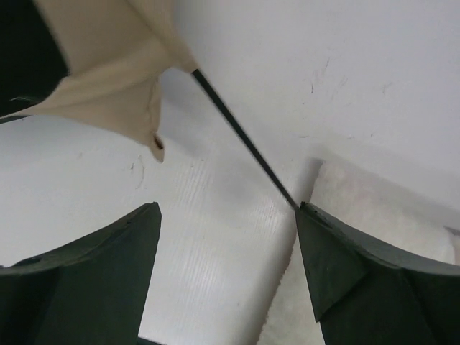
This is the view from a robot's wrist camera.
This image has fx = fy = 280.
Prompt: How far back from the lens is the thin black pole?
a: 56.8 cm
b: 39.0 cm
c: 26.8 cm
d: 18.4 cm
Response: b

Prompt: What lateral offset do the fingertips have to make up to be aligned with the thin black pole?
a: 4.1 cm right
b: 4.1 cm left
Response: a

